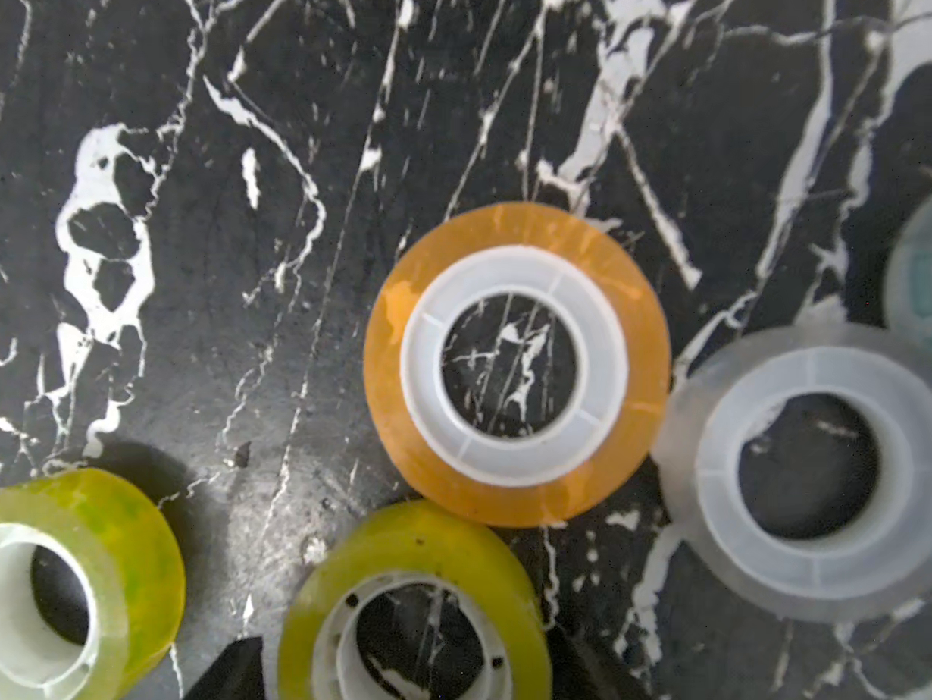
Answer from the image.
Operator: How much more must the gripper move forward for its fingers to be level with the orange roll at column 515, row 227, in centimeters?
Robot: 3.0 cm.
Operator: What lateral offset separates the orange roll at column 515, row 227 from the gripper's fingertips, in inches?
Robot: Right: 0.7 in.
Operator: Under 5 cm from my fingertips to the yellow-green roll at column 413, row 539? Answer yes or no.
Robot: Yes.
